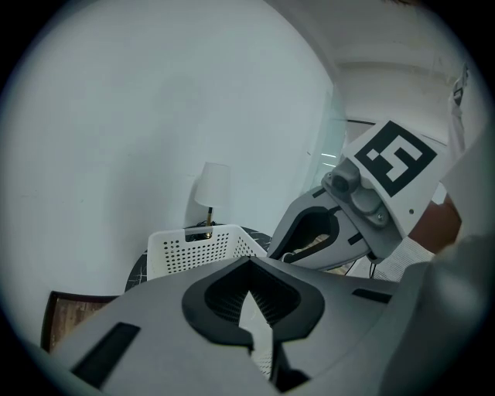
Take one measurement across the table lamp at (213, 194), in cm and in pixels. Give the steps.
True size ≈ 13.9 cm
Edge pixels: (196, 190), (228, 198)
Size in pixels = √((228 - 196)² + (198 - 190)²) = 33 px
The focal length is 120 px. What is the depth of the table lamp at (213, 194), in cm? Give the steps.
Depth = focal length × true size / size in pixels = 120 × 13.9 / 33 = 50.5 cm
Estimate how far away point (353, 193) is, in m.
0.085
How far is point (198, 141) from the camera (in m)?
0.510
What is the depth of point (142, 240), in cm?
48.6
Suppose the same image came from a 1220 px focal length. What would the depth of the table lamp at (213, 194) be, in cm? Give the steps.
Depth = focal length × true size / size in pixels = 1220 × 13.9 / 33 = 513.9 cm
